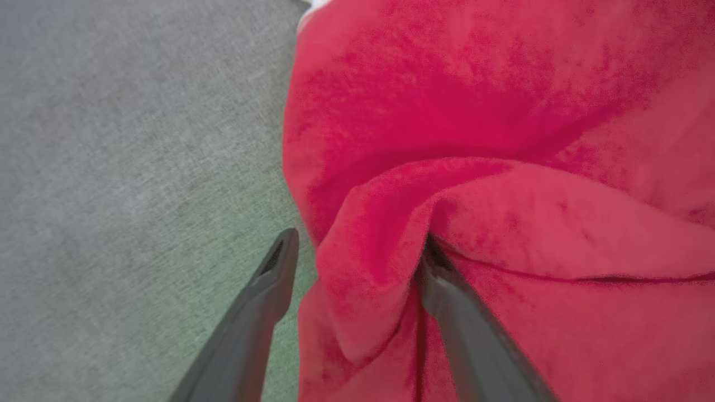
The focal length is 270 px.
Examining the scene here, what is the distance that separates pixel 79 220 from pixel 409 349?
158 millimetres

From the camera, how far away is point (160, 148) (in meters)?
0.124

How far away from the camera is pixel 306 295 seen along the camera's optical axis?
0.110 meters

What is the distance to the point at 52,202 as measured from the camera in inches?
4.89

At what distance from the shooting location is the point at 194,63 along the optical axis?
0.411 feet

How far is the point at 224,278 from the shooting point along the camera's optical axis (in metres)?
0.121

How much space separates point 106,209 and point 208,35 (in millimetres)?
94

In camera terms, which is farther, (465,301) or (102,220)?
(102,220)

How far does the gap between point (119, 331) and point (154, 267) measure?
1.38 inches

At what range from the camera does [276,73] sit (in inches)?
4.87

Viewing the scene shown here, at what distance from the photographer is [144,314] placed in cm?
12.1

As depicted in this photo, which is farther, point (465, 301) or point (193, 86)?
point (193, 86)

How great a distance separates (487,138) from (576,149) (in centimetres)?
3.8

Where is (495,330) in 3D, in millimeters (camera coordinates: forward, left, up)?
(61, -32, -31)

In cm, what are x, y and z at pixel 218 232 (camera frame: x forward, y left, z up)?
(12.1, 6.1, -1.8)

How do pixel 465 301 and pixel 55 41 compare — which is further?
pixel 55 41

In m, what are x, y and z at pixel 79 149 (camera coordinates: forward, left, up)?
(0.125, 0.132, 0.021)

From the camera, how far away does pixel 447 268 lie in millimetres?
82

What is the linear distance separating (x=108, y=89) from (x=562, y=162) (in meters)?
0.207

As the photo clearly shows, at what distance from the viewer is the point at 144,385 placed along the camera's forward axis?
0.120 meters

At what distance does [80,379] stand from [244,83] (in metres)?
0.160
